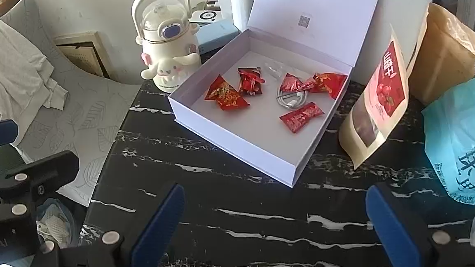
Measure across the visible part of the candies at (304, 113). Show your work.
True size ≈ 6.2 cm
Opposite edges: (286, 126), (317, 105)
Apparent size = √((317 - 286)² + (126 - 105)²) = 37 px
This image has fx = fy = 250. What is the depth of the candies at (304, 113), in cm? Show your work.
Distance from the camera = focal length · true size / apparent size = 250 · 6.2 / 37 = 41.9 cm
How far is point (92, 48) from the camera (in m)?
0.768
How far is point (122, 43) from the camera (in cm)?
78.2
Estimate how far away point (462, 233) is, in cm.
27.6
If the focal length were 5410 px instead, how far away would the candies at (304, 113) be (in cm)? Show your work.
Distance from the camera = focal length · true size / apparent size = 5410 · 6.2 / 37 = 906.5 cm
